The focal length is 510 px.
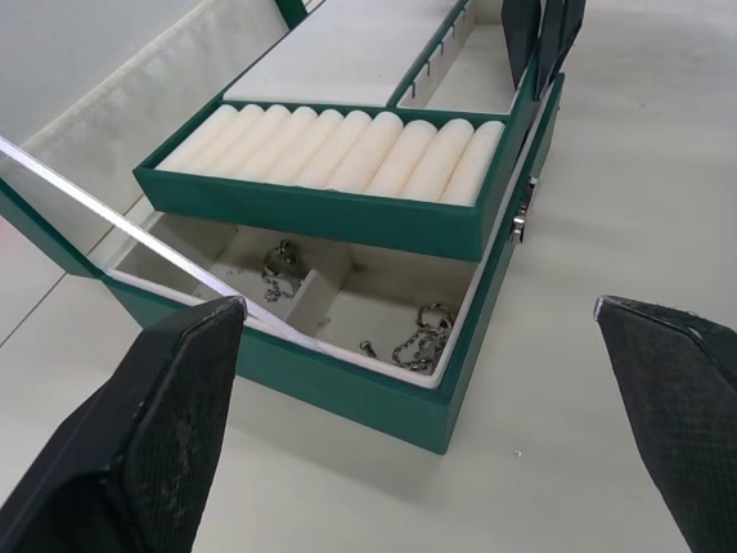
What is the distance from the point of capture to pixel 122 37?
0.835 feet

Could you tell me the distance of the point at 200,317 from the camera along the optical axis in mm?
81

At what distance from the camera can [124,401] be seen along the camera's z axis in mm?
63

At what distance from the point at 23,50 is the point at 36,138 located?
3.7 cm

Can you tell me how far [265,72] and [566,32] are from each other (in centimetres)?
15.5

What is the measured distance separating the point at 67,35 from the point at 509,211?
220 mm

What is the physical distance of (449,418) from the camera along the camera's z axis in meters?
0.20

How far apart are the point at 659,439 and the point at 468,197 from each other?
12.0cm

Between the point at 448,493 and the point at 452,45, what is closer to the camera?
the point at 448,493

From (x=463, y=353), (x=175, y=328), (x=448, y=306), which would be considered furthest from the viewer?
(x=448, y=306)

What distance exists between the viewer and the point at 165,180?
221 mm

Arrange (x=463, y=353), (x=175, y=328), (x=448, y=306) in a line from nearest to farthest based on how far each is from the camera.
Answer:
(x=175, y=328)
(x=463, y=353)
(x=448, y=306)

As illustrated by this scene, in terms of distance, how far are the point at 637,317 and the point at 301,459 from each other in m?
0.18

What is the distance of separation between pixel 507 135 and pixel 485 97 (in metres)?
0.08

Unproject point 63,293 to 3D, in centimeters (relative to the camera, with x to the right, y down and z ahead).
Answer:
(-18.8, 1.1, 31.5)

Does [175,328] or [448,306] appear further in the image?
[448,306]

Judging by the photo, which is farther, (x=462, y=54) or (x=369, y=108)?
(x=462, y=54)

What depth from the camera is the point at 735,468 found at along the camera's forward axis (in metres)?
0.06

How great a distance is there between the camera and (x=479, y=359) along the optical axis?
0.825 feet

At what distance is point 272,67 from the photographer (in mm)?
276

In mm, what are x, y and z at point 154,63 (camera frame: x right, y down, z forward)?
(-115, -115, 270)

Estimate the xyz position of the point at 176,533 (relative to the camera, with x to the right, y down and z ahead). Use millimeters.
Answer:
(-26, 34, 68)

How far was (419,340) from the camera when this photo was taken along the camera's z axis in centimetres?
25.6
